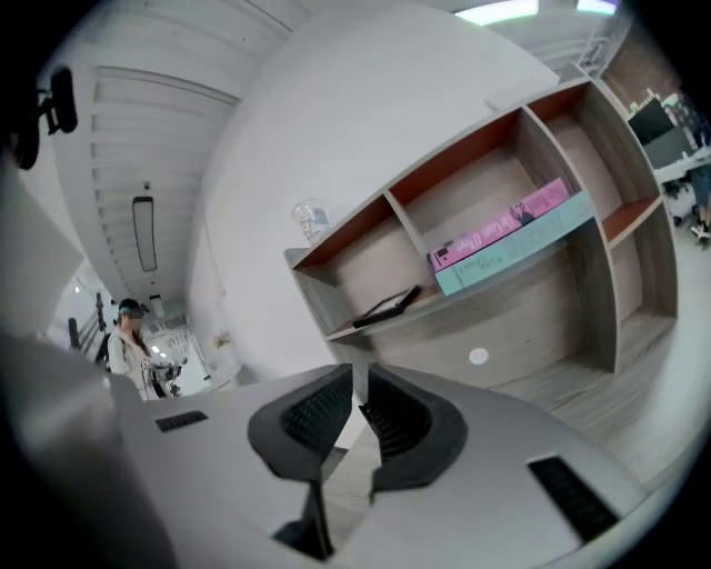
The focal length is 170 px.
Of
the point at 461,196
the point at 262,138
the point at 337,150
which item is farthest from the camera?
the point at 262,138

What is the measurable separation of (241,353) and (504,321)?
1.56 metres

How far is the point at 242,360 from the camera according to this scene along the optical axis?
1133 millimetres

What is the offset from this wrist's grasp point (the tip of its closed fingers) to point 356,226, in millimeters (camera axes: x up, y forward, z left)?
(183, 260, -3)

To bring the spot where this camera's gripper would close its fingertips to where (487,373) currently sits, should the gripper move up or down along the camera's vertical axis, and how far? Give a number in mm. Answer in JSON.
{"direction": "down", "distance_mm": 186}

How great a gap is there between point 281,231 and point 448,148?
24.08 inches

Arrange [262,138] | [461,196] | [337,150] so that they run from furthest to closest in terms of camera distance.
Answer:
1. [262,138]
2. [337,150]
3. [461,196]

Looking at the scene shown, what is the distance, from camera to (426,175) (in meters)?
0.27

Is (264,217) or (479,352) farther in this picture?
(264,217)

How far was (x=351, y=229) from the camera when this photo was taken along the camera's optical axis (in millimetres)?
374

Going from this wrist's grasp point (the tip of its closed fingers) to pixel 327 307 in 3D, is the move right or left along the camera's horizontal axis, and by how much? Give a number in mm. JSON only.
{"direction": "left", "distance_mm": 80}

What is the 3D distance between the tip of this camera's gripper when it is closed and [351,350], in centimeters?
38.6

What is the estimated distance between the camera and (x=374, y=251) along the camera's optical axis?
449 millimetres

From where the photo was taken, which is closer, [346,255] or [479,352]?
[479,352]

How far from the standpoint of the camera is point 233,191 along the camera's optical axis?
0.78m

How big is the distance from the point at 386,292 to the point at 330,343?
202 mm

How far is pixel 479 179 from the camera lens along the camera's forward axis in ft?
0.95

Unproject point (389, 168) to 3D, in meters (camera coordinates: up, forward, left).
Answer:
(0.298, 0.380, -0.082)

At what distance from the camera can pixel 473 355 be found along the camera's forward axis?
36.1 cm

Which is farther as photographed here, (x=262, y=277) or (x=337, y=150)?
(x=262, y=277)

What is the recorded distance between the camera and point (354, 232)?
1.330ft

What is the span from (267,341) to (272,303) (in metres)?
0.27

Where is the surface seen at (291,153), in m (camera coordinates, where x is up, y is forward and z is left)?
(0.500, 0.527, 0.255)

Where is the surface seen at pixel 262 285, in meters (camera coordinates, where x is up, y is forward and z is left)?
(-0.007, 0.764, 0.469)

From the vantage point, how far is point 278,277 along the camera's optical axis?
0.69 metres

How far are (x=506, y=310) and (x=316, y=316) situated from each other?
466 mm

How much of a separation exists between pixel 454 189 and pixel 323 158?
409mm
